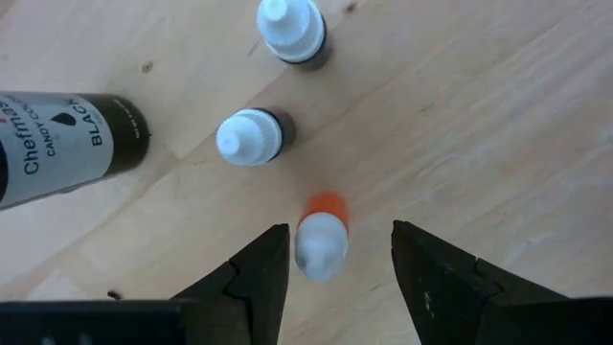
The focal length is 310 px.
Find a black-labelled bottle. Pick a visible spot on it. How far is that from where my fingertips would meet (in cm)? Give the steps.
Where the fingertips would meet: pixel (337, 229), depth ≈ 11.0 cm
Black-labelled bottle: pixel (57, 144), depth ≈ 9.1 cm
Ahead = object depth − fingertip depth = 9.1 − 11.0 = -1.9 cm
Right of the fingertips ≈ -8.5 cm
Down from the fingertips ≈ -2.8 cm
Distance = √(ahead² + right² + down²) = √((-1.9)² + (-8.5)² + (-2.8)²) = 9.1 cm
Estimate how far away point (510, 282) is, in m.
0.06
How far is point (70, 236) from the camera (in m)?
0.15
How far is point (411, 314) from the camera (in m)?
0.09
